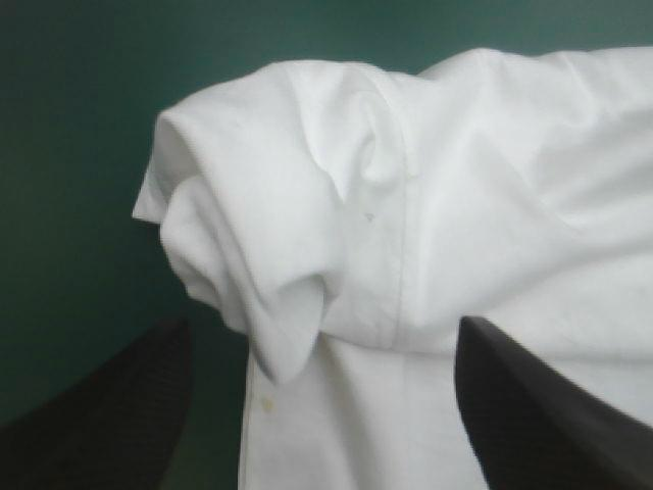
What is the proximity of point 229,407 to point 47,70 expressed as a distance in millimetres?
178

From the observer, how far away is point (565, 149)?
0.22 metres

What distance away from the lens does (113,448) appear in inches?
3.15

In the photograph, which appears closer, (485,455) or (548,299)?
(485,455)

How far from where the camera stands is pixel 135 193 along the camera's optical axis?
23.2 centimetres

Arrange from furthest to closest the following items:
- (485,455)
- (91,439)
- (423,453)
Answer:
(423,453) > (485,455) > (91,439)

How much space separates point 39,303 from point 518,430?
0.689 ft

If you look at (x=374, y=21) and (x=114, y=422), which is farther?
(x=374, y=21)

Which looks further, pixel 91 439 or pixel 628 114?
pixel 628 114

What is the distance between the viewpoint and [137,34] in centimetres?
24.4

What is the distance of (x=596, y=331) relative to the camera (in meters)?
0.21

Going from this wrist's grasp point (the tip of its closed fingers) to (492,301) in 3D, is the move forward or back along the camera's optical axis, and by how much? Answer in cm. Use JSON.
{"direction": "forward", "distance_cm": 7.8}

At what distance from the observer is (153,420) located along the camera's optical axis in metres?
0.10

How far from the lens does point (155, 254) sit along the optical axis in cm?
22.7

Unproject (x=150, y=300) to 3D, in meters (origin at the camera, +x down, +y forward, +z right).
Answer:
(0.036, 0.224, -0.076)

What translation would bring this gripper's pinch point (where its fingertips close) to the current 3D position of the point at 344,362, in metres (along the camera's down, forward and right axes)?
(0.029, 0.093, 0.008)

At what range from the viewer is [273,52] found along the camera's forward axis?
0.24 metres

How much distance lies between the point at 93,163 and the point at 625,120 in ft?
0.78

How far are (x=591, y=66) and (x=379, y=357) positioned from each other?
0.16 m

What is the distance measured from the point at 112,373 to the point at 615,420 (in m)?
0.08

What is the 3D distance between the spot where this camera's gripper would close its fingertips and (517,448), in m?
0.05

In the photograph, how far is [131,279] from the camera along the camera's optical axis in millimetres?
225

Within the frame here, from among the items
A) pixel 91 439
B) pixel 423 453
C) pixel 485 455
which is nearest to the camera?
pixel 91 439

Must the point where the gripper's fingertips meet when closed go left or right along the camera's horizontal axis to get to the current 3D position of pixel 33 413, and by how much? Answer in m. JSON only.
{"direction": "left", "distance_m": 0.045}

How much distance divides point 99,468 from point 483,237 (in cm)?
15.6

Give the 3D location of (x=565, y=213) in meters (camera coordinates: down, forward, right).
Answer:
(-0.003, 0.218, 0.104)

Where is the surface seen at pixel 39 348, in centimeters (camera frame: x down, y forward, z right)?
(5.6, 22.3, -12.3)
